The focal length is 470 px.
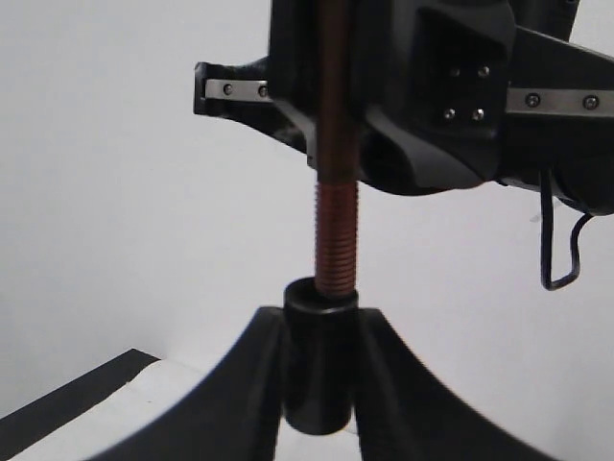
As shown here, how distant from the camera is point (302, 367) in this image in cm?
10.5

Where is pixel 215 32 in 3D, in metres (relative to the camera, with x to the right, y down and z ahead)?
(-0.127, -0.245, 0.658)

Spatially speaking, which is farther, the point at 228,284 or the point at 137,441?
the point at 228,284

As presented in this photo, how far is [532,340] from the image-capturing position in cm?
60.9

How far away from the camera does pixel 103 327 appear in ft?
2.810

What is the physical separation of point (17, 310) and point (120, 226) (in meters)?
0.316

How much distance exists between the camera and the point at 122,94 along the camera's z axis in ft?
2.398

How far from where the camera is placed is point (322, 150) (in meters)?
0.098

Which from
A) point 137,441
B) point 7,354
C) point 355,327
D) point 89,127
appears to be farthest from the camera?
point 7,354

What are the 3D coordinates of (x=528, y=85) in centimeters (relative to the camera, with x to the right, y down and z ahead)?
(6.6, -3.7, 14.4)

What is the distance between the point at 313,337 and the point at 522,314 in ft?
1.907

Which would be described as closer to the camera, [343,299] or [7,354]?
[343,299]

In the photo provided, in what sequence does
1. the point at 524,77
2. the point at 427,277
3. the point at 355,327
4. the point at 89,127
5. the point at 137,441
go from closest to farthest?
the point at 137,441, the point at 355,327, the point at 524,77, the point at 427,277, the point at 89,127

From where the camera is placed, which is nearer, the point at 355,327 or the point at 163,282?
the point at 355,327

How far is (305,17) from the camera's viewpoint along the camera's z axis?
0.090 meters

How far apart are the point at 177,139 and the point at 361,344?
66.7 centimetres

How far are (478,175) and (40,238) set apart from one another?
891mm

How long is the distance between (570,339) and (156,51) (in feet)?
2.228

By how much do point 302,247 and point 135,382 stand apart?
0.358 metres

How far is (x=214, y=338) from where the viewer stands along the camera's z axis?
78.3 centimetres

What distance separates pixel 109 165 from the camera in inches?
30.30

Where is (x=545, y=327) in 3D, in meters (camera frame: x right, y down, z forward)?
(0.298, 0.148, 0.600)

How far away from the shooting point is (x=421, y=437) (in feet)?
0.214
